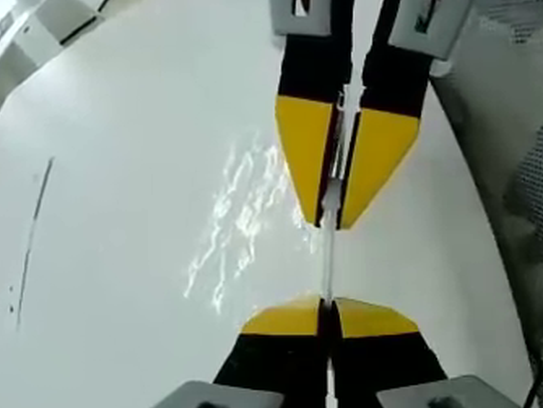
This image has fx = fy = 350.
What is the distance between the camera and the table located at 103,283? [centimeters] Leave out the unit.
34.1
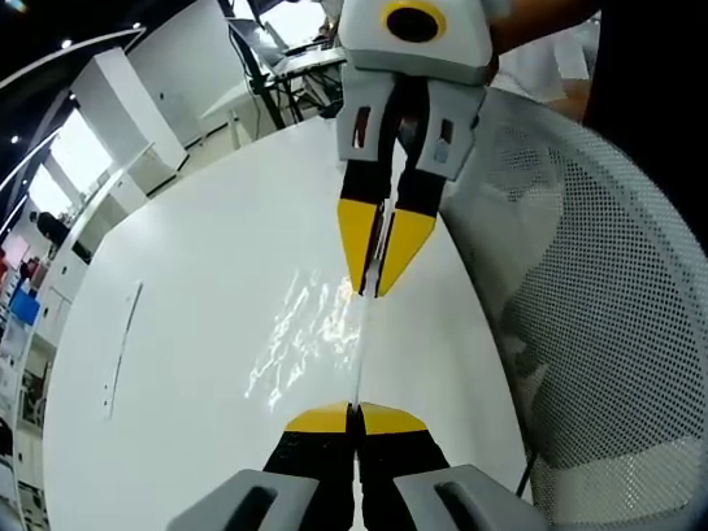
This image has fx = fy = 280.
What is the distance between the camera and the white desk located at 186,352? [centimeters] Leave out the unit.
31.5
